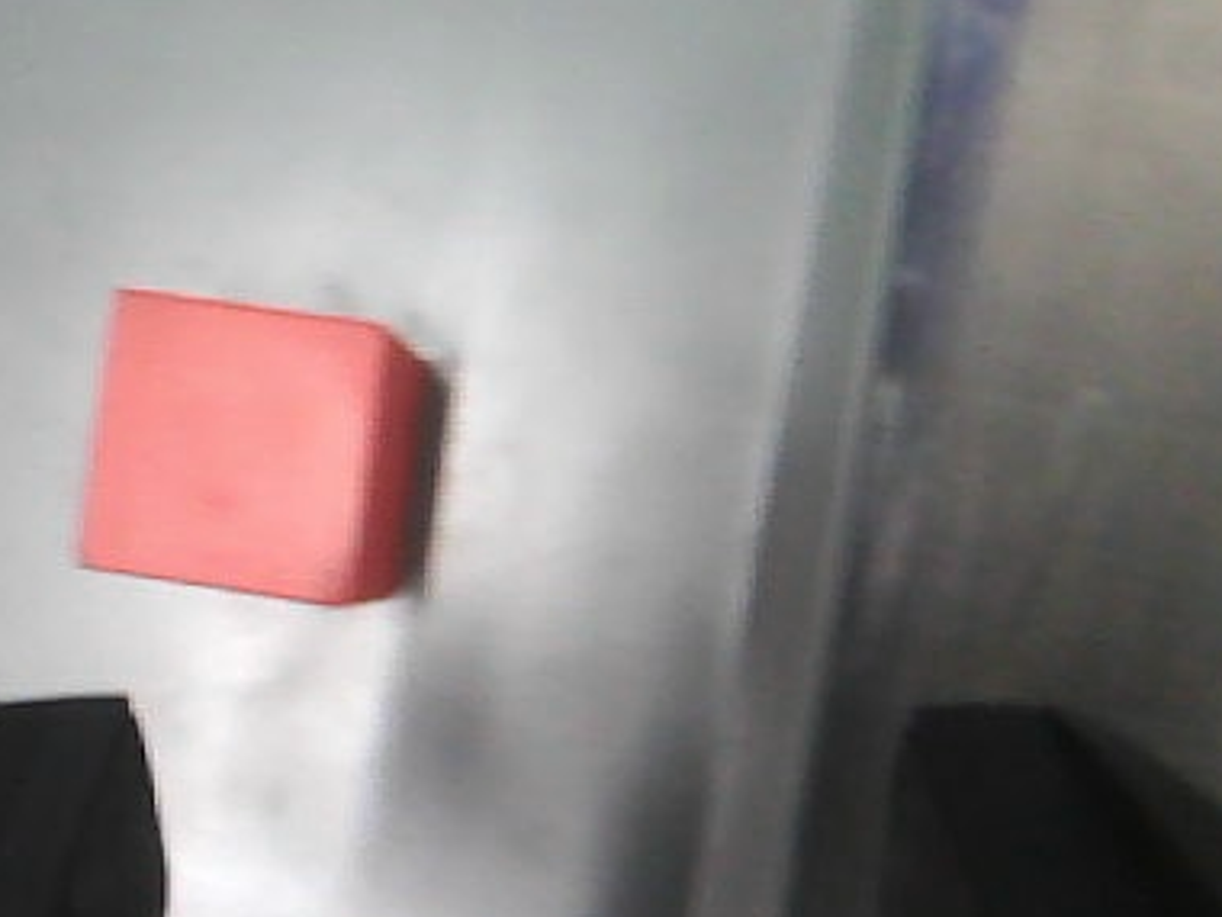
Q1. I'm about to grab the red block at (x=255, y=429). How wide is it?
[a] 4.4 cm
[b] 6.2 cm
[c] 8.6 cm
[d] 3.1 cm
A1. a

